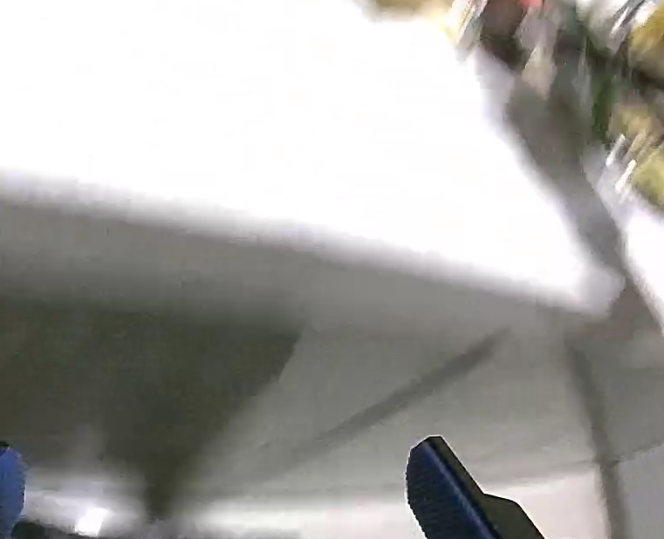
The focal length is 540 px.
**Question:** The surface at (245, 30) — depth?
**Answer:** 190 mm

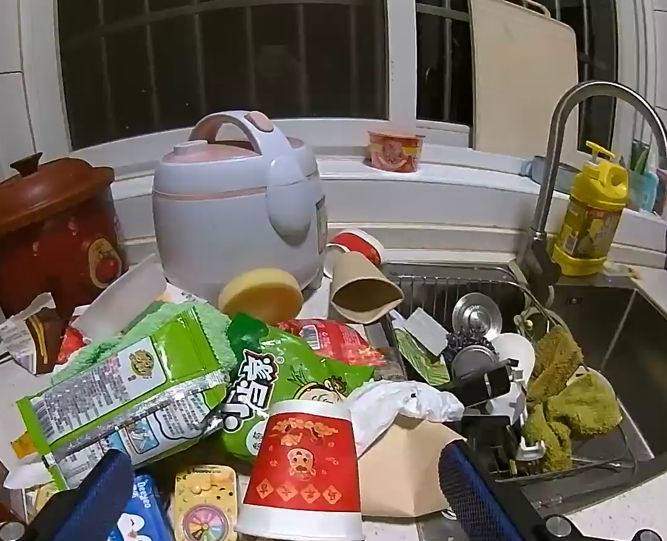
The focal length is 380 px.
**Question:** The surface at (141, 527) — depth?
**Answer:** 170 mm

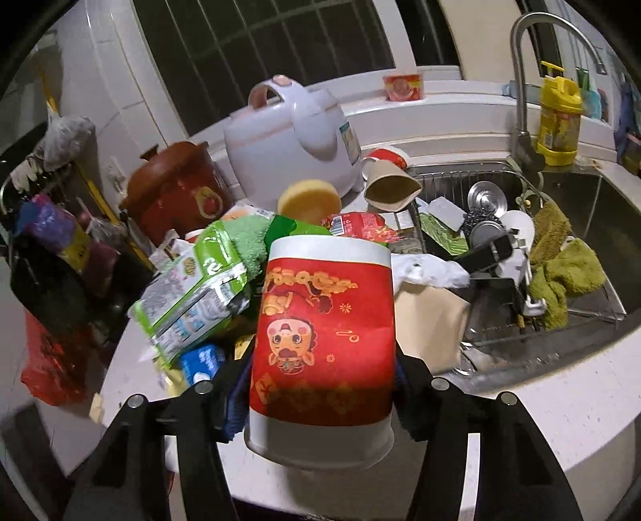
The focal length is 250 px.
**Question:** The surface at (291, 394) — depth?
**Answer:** 76 mm

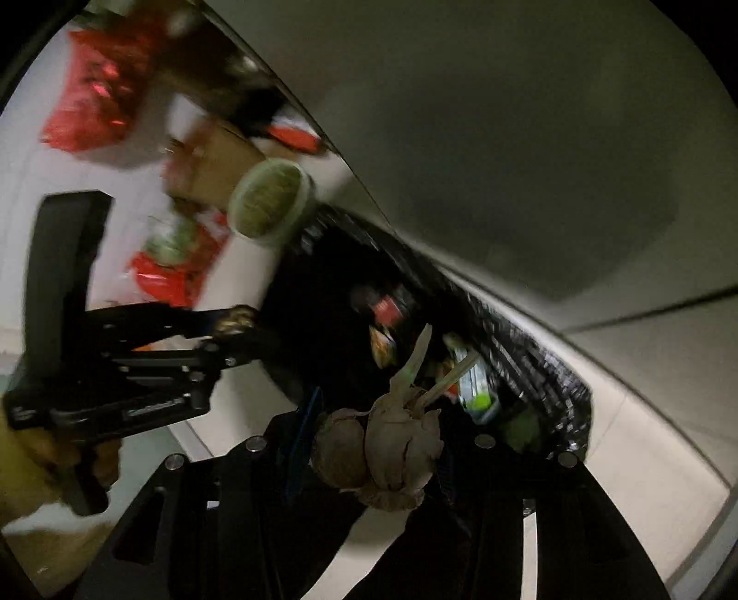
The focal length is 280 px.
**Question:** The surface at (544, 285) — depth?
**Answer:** 329 mm

